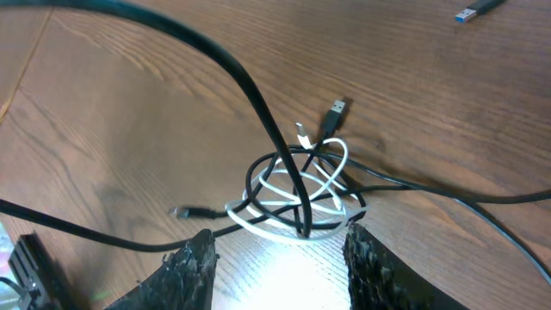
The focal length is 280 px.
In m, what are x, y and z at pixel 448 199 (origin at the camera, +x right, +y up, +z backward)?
(0.151, -0.039, -0.238)

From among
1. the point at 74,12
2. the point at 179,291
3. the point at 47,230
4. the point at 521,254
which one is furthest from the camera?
the point at 74,12

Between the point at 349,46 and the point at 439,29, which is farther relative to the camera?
the point at 349,46

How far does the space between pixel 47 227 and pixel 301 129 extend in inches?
20.89

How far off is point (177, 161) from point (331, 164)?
223 mm

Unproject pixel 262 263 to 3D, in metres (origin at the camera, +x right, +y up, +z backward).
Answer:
(-0.012, -0.121, -0.308)

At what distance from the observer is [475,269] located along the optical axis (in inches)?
8.71

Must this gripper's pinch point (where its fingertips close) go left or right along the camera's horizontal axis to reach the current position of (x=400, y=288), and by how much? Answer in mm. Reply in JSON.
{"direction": "right", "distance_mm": 30}

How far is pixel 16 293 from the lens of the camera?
0.465m

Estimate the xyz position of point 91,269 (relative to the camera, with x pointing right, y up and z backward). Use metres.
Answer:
(-0.290, -0.186, -0.443)

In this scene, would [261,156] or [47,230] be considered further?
[47,230]

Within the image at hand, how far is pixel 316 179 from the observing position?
29.3 cm

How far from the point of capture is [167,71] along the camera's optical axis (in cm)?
43.9

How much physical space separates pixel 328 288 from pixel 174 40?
0.419m

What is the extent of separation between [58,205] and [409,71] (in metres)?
0.618

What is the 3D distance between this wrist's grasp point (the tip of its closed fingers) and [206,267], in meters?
0.022

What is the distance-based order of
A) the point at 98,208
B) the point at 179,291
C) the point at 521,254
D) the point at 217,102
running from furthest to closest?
the point at 98,208, the point at 217,102, the point at 521,254, the point at 179,291

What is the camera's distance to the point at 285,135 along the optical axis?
1.056 ft

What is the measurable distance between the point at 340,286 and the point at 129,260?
0.309 meters

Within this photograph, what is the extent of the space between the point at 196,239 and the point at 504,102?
0.889 ft

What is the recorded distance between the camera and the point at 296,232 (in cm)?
28.9

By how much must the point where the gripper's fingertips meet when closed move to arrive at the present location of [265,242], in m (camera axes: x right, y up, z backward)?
(-0.008, -0.064, -0.216)

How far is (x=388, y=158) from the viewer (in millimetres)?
266

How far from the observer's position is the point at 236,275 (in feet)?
1.050

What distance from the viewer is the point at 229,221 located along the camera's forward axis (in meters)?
0.337

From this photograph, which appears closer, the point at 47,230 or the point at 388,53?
the point at 388,53

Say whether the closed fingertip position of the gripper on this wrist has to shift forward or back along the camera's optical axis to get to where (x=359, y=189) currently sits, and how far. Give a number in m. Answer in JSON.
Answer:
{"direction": "forward", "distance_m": 0.178}
